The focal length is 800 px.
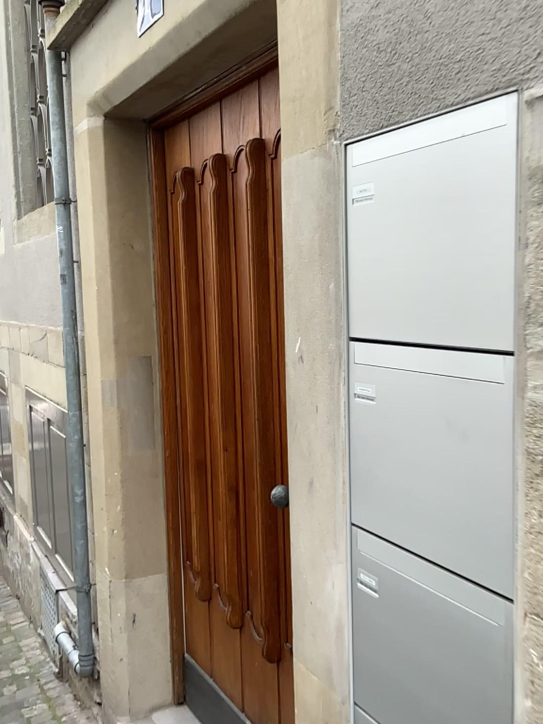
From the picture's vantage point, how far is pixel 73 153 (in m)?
2.84

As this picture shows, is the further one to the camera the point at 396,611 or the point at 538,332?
the point at 396,611

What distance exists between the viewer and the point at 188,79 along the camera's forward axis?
2.19 m

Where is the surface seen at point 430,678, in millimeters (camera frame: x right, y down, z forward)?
(237, 472, 1178)

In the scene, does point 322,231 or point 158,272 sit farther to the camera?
point 158,272

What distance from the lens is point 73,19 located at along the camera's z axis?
8.70ft

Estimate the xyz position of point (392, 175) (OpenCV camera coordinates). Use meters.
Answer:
(0.18, -0.28, 1.18)

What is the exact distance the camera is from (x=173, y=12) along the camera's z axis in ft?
6.28

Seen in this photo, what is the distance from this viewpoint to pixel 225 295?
234 centimetres

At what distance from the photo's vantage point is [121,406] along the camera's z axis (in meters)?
2.84

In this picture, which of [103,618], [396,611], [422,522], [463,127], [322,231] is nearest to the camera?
[463,127]

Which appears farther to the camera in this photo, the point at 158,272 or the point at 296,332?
the point at 158,272

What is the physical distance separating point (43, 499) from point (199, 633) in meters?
2.11

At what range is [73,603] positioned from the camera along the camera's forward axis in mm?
3397

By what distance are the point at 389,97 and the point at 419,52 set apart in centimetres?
9

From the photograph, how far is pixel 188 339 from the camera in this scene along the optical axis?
2.65 metres

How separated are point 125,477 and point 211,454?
18.1 inches

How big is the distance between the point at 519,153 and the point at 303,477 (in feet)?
2.43

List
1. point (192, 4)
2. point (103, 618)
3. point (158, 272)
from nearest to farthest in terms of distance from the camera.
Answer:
point (192, 4) < point (158, 272) < point (103, 618)

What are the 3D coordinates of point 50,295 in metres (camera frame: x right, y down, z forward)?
(-1.12, -0.34, 4.10)

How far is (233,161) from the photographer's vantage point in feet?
7.36

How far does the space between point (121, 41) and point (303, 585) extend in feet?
5.40

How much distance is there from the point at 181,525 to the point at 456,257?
199cm
